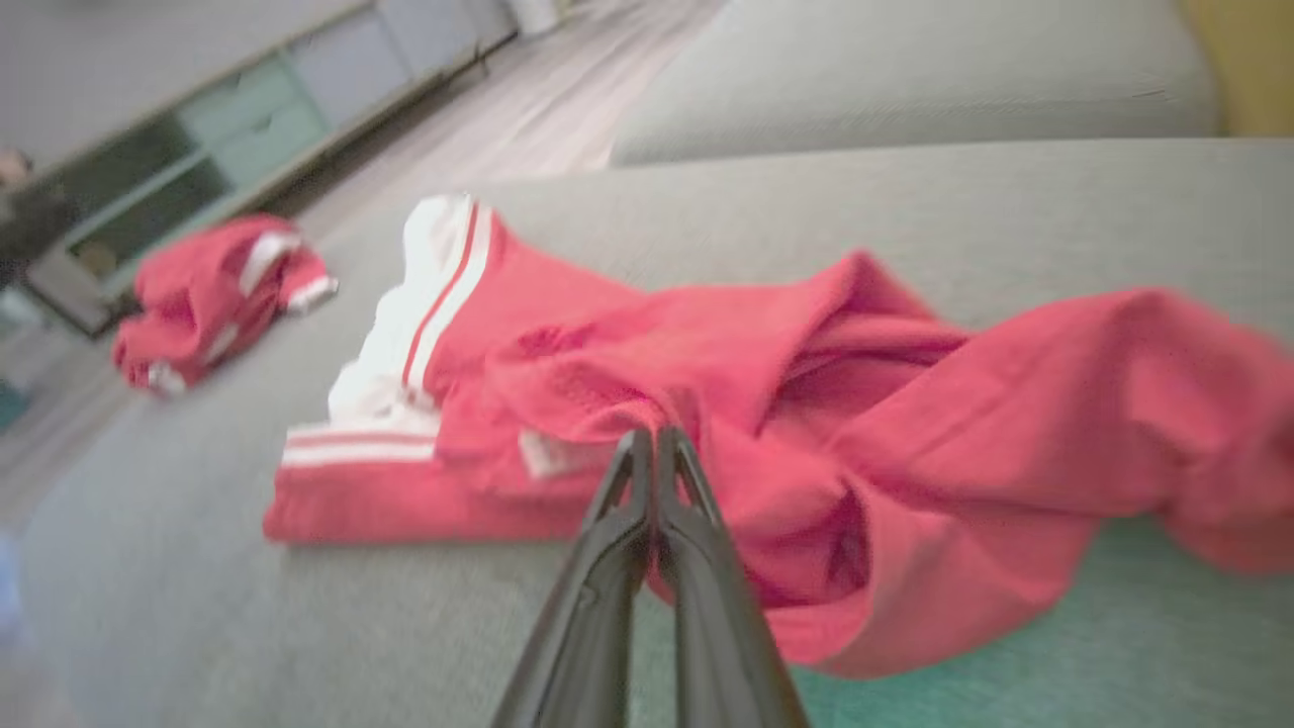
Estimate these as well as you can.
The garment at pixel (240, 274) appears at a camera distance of 372 mm.
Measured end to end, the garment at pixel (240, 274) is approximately 161 mm.
